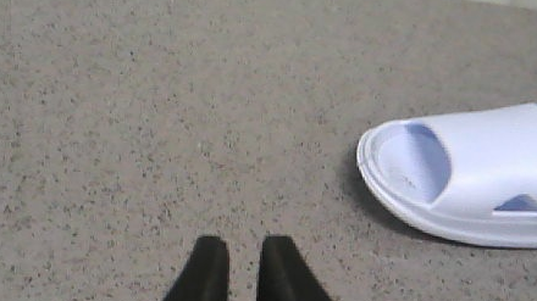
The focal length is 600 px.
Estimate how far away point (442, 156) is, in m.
0.379
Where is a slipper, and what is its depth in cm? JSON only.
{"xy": [488, 178], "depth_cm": 34.9}
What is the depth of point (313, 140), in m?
0.416
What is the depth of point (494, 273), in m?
0.354
